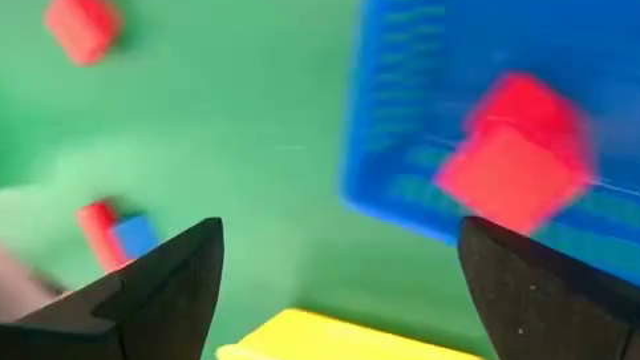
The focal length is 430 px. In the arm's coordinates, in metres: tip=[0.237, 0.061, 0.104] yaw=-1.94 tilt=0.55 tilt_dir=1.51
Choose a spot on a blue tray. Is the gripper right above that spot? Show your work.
Blue tray: at (575, 3)
Going straight down, the gripper lands at: (441, 104)
Error right in the image ≈ 0.038 m
Error up in the image ≈ 0.045 m
Image right, in the arm's axes = (cos(yaw), sin(yaw)) = (cos(-1.94), sin(-1.94)) = (-0.361, -0.933)
Image up, in the arm's axes = (-sin(yaw), cos(yaw)) = (0.933, -0.361)
Move = error right · image right + error up · image up = 0.038 · (-0.361, -0.933) + 0.045 · (0.933, -0.361) = (0.028, -0.052) m
Target = tip + move = (0.237, 0.061) + (0.028, -0.052) = (0.265, 0.009) m
Length of the move = √(0.028² + (-0.052)²) = 0.059 m
Lined up (within 0.02 m)? 0.059 ≥ 0.02, so no
